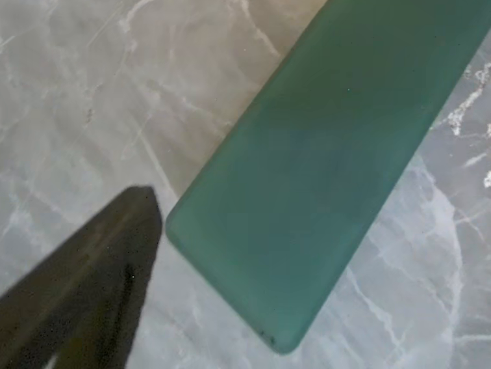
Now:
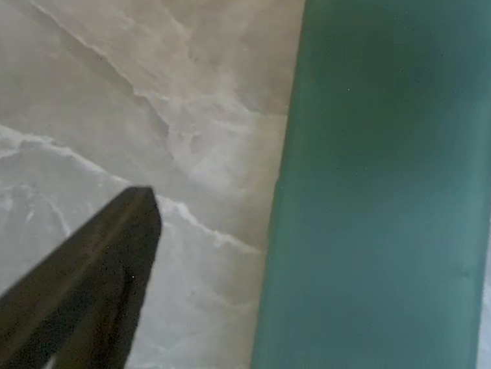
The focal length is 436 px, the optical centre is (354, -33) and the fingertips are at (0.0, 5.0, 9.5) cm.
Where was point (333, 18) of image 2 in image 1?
out of view
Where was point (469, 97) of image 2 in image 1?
[463, 24]
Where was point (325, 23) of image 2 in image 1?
out of view
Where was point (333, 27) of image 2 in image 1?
out of view
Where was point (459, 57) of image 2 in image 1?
out of view
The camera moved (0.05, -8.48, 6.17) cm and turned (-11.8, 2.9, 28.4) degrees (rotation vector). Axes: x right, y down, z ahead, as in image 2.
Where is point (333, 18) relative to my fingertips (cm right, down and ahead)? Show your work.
In image 1: out of view, so can't triangulate
Depth by eye ≈ 14.7 cm
Right of the camera = (x - centre x) * depth / focal length = (333 - 354) * 14.7 / 436 = -0.7 cm
Down from the camera = (y - centre y) * depth / focal length = (18 - (-33)) * 14.7 / 436 = 1.7 cm
Offset = (right, down, depth) - fingertips = (-0.7, 1.7, 14.7) - (0.0, 5.0, 9.5) = (-0.7, -3.3, 5.2) cm
Would the fingertips close on that exact spot? no
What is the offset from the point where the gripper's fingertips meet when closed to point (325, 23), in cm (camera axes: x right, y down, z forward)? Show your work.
In image 1: out of view, so can't triangulate
Depth by eye ≈ 14.7 cm
Right of the camera = (x - centre x) * depth / focal length = (325 - 354) * 14.7 / 436 = -1.0 cm
Down from the camera = (y - centre y) * depth / focal length = (23 - (-33)) * 14.7 / 436 = 1.9 cm
Offset = (right, down, depth) - fingertips = (-1.0, 1.9, 14.7) - (0.0, 5.0, 9.5) = (-1.0, -3.1, 5.2) cm
Would the fingertips close on that exact spot? no
